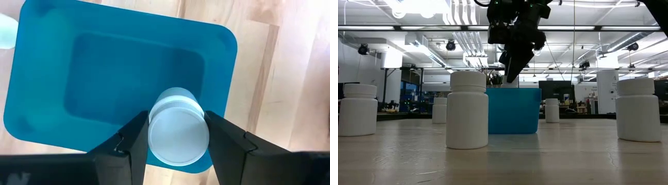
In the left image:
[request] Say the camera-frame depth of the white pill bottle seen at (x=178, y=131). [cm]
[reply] 9.5 centimetres
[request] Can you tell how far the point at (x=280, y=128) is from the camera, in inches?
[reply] 8.2 inches
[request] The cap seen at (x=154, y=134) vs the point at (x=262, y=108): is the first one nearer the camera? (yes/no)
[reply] Yes
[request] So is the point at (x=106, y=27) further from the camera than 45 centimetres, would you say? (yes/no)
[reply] No
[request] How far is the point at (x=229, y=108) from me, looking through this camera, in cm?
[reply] 20.8 centimetres
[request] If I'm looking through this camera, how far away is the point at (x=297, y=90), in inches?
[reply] 8.1 inches
